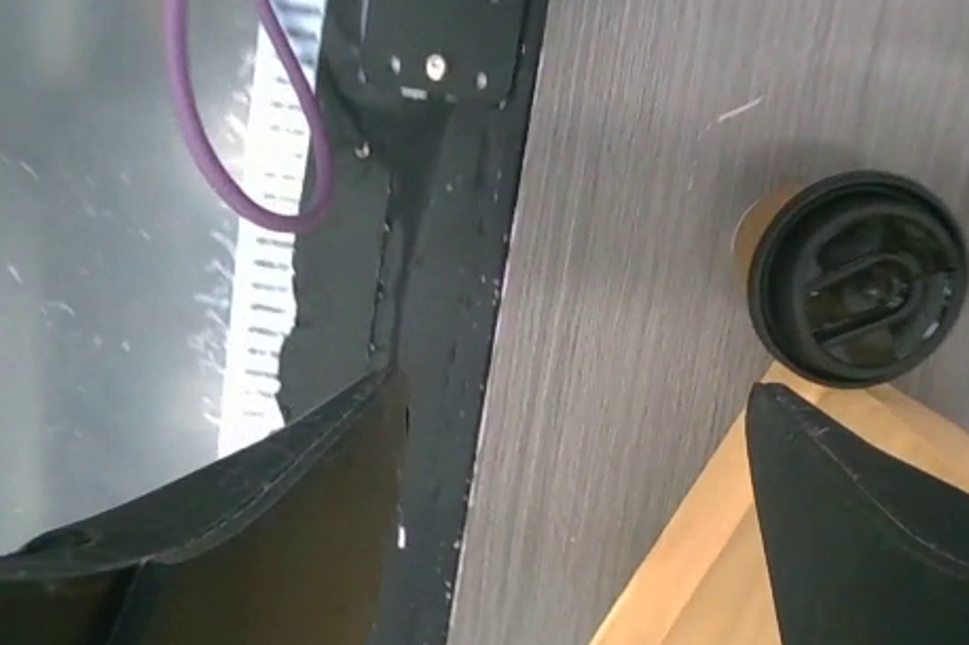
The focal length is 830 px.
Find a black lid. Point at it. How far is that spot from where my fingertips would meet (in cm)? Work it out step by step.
Where the fingertips would meet: pixel (573, 391), depth ≈ 14.9 cm
Black lid: pixel (855, 290), depth ≈ 32.2 cm
Forward = object depth - fingertip depth = 32.2 - 14.9 = 17.3 cm
Right of the fingertips ≈ 10.6 cm
Down from the fingertips ≈ -1.8 cm
Distance = sqrt(forward^2 + right^2 + down^2) = sqrt(17.3^2 + 10.6^2 + (-1.8)^2) = 20.4 cm
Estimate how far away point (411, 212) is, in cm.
40.4
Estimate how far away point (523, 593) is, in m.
0.45
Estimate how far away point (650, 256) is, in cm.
41.9
